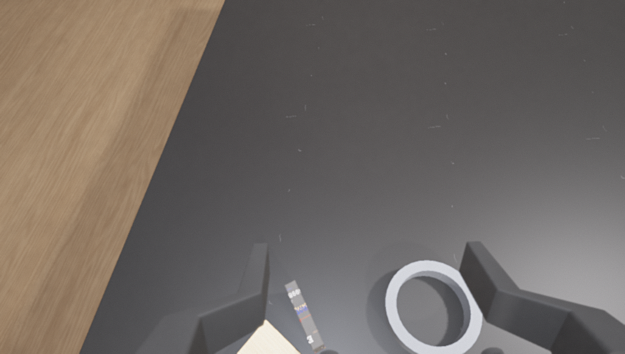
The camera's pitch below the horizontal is 60°.
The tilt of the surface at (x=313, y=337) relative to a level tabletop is 0°.
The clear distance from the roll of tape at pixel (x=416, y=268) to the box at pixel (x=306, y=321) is 3 in.
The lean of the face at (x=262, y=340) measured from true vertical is 90°.
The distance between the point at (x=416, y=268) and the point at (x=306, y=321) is 5 in.
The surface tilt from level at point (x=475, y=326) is 0°.
